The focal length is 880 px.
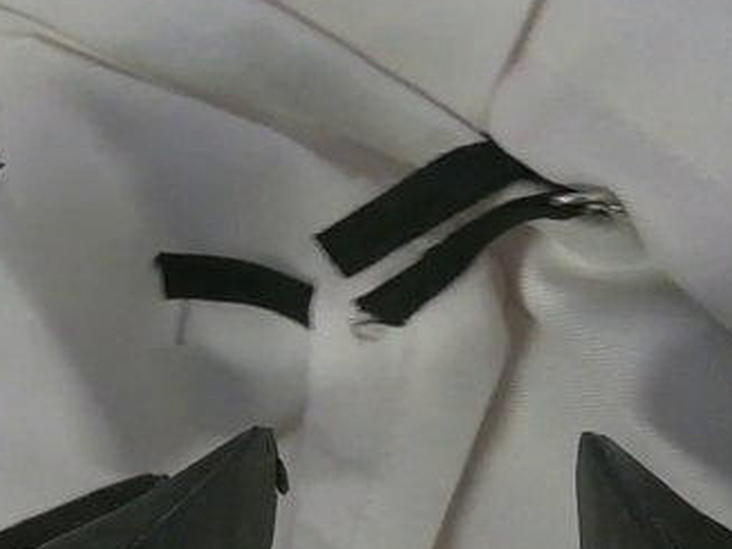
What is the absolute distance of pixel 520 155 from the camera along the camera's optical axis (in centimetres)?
17.1

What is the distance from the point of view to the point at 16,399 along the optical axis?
28.4 cm

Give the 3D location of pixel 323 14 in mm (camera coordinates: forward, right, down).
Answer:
(197, -9, -56)

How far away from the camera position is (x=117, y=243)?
0.801ft

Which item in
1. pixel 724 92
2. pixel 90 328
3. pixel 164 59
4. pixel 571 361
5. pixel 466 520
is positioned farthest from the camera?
pixel 90 328

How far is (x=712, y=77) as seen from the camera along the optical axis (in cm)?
14.6

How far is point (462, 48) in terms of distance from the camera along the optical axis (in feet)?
0.58

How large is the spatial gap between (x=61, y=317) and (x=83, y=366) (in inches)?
0.61

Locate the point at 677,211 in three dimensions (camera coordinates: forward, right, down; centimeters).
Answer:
(14.9, 5.4, -1.1)

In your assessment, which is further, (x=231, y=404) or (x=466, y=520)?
(x=231, y=404)

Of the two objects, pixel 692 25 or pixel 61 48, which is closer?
pixel 692 25

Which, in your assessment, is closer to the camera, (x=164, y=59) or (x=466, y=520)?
(x=466, y=520)

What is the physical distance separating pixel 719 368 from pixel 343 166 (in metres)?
0.09

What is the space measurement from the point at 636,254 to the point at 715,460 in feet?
0.14

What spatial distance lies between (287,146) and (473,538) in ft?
0.33

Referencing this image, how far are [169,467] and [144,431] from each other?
0.01m

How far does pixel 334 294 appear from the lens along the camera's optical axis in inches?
7.50

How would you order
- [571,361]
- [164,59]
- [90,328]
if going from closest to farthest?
[571,361] < [164,59] < [90,328]

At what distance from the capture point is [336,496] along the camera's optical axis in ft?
0.69

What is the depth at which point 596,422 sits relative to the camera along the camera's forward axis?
178 millimetres

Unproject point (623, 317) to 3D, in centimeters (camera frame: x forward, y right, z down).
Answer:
(16.9, 5.1, 0.8)

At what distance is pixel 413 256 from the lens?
179 mm

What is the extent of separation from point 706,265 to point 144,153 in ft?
0.49
